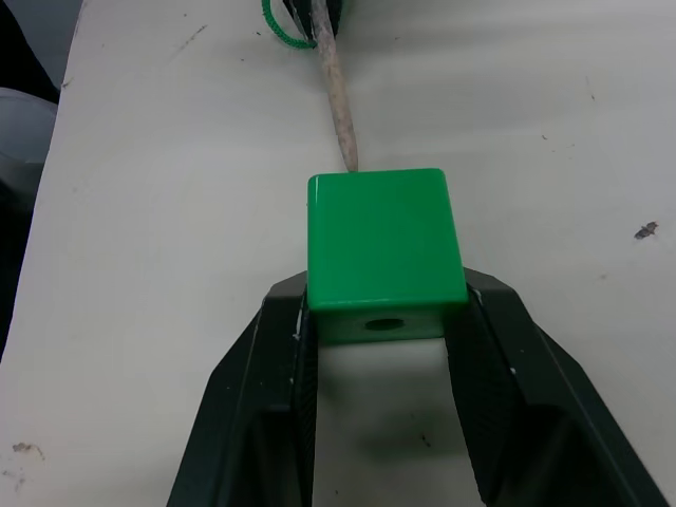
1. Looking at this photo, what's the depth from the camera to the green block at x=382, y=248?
Estimated at 8 centimeters.
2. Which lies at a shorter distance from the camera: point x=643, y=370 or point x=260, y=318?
The closer one is point x=260, y=318.
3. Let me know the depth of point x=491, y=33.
14 centimeters, roughly.
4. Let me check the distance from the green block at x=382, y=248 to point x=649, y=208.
8 centimeters
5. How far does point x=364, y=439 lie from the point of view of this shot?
Close to 9 centimeters.
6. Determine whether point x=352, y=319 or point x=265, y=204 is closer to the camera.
Going with point x=352, y=319.
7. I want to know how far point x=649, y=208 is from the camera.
11 centimeters, roughly.
